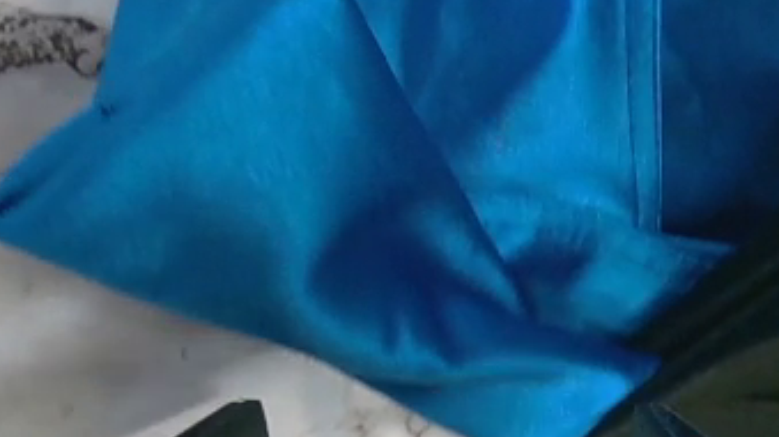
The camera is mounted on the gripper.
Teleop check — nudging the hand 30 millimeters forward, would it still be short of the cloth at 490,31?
yes

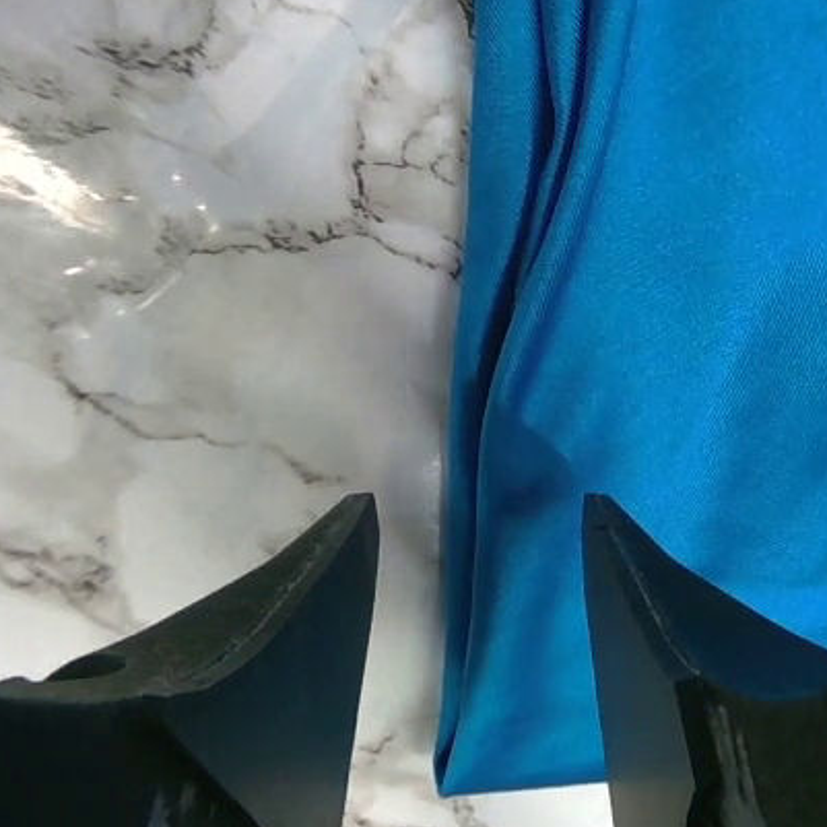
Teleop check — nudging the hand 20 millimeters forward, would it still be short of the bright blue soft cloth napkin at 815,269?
yes

